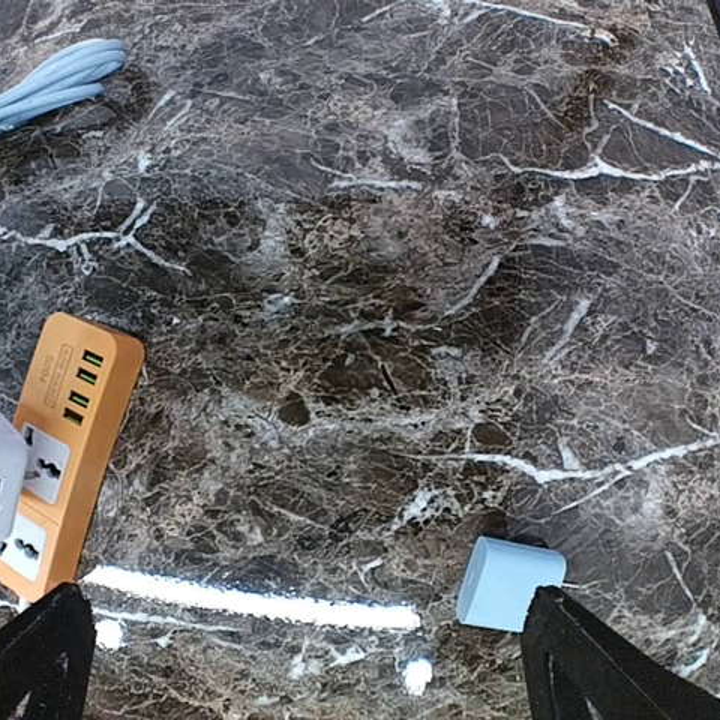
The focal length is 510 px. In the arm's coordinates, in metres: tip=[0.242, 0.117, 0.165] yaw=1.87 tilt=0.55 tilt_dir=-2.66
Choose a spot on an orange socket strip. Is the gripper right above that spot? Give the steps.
Orange socket strip: at (84, 371)
Spot straight below the gripper: (346, 493)
Gap right in the image ≈ -0.127 m
Gap up in the image ≈ 0.060 m
Image right, in the arm's axes = (cos(yaw), sin(yaw)) = (cos(1.87), sin(1.87)) = (-0.295, 0.956)
Image up, in the arm's axes = (-sin(yaw), cos(yaw)) = (-0.956, -0.295)
Move = gap right · image right + gap up · image up = -0.127 · (-0.295, 0.956) + 0.060 · (-0.956, -0.295) = (-0.020, -0.139) m
Target = tip + move = (0.242, 0.117) + (-0.020, -0.139) = (0.222, -0.022) m
Distance to move = √((-0.020)² + (-0.139)²) = 0.140 m
Lined up (within 0.02 m)? 0.140 ≥ 0.02, so no
